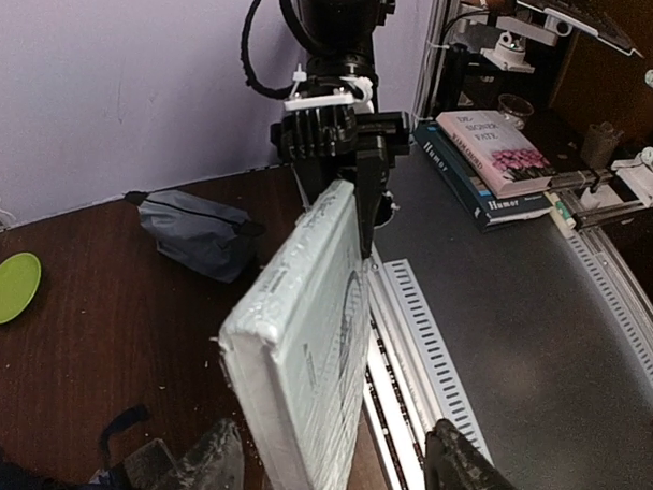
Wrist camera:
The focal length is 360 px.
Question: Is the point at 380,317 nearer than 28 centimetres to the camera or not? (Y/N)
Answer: N

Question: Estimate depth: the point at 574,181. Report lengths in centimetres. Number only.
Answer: 65.6

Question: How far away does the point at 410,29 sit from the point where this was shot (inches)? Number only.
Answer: 23.2

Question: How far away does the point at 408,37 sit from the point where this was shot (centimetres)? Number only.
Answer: 60.1

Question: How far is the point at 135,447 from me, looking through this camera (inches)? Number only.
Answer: 14.2

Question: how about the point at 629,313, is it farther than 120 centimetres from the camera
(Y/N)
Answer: N

